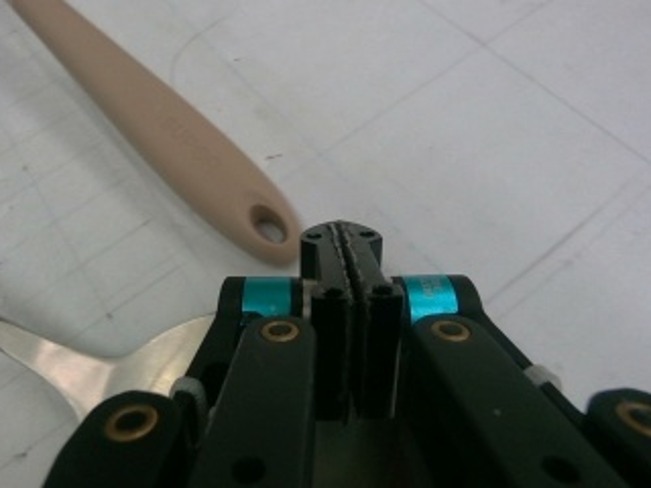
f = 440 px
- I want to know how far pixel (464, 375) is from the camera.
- Roughly 6.2cm from the viewpoint.
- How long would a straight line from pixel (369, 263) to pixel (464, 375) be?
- Roughly 3.0cm in a straight line.
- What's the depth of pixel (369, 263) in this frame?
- 8.6cm.
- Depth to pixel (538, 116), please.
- Somewhere near 14.9cm.
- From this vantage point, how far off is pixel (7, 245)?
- That's 13.3cm.
